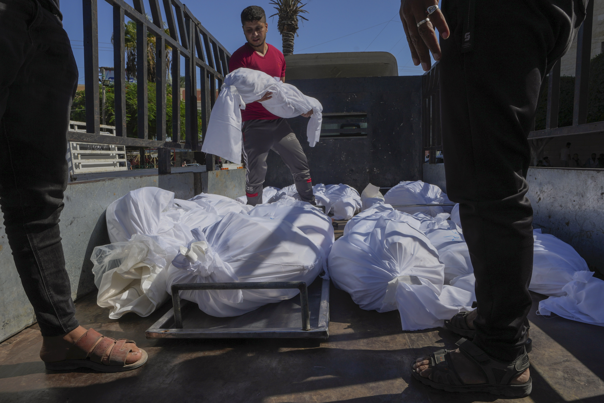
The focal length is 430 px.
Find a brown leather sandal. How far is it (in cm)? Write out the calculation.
Position in the image: (97, 353)
Edge pixels: (45, 362), (145, 351)
Size in the image = √((145 - 45)² + (362 - 351)²) = 101 px
True size ≈ 25.7 cm
Depth = focal length × true size / size in the image = 430 × 25.7 / 101 = 109.4 cm
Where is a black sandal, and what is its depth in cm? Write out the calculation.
Position in the image: (485, 363)
Edge pixels: (411, 366), (532, 379)
Size in the image = √((532 - 411)² + (379 - 366)²) = 122 px
True size ≈ 27.2 cm
Depth = focal length × true size / size in the image = 430 × 27.2 / 122 = 95.9 cm
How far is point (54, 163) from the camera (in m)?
1.057
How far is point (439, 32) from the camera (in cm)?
91.0
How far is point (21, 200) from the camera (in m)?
1.018
